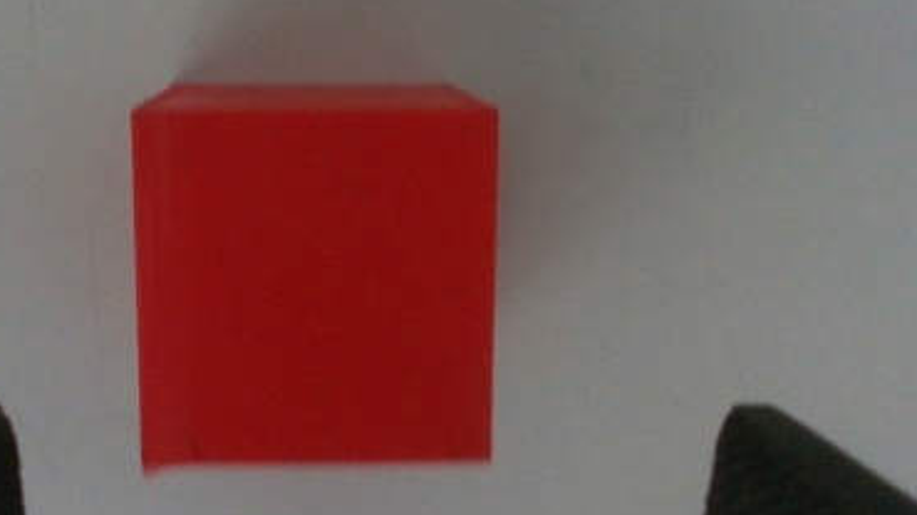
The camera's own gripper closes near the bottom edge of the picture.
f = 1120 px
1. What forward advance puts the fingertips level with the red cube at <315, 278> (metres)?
Around 0.037 m to go.
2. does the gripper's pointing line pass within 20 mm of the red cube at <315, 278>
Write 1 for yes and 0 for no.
1
